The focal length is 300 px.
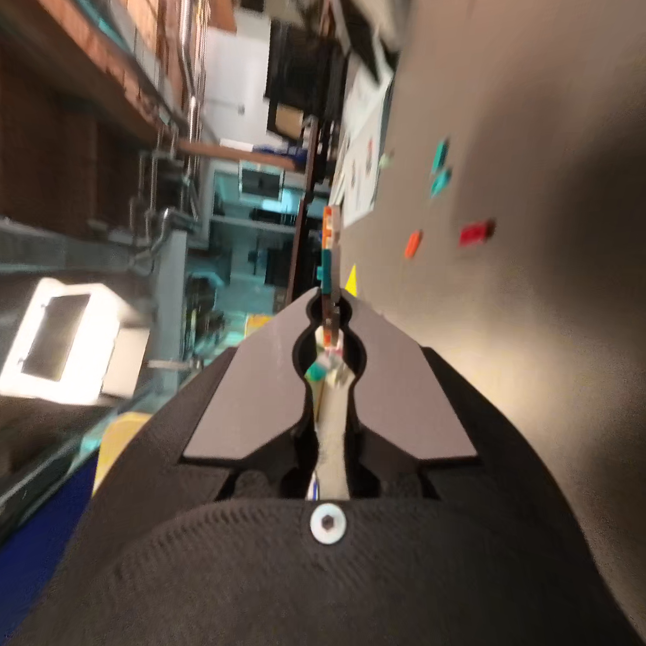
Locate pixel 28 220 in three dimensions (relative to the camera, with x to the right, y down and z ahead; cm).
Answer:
(-305.6, -108.0, 321.0)

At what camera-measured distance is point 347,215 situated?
468 millimetres

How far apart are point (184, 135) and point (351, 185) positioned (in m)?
5.888

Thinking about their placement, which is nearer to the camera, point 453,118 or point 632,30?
point 632,30

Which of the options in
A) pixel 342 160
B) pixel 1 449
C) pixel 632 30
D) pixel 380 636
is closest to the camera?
pixel 380 636

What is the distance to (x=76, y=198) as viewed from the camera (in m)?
3.601

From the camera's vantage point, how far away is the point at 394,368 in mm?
87

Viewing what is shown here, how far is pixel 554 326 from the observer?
3.73 inches

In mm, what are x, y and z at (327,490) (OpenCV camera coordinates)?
(9, 228, 409)

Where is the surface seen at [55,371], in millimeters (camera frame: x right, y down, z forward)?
(-453, 82, 525)

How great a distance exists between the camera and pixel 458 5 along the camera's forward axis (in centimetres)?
18.2

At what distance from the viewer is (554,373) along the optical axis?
93mm

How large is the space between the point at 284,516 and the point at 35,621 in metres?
0.037

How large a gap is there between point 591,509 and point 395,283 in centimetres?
18.2

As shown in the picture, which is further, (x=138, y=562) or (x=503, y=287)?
(x=503, y=287)

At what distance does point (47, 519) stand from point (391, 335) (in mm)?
2186

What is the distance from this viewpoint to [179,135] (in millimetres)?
4893

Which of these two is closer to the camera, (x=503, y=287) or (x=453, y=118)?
(x=503, y=287)

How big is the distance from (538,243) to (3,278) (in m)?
4.058

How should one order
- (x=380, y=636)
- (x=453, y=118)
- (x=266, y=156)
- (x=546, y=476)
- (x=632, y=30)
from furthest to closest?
1. (x=266, y=156)
2. (x=453, y=118)
3. (x=632, y=30)
4. (x=546, y=476)
5. (x=380, y=636)

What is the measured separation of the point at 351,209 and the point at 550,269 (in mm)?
376

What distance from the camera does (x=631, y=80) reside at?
0.258 ft

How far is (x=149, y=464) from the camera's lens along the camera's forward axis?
0.064m
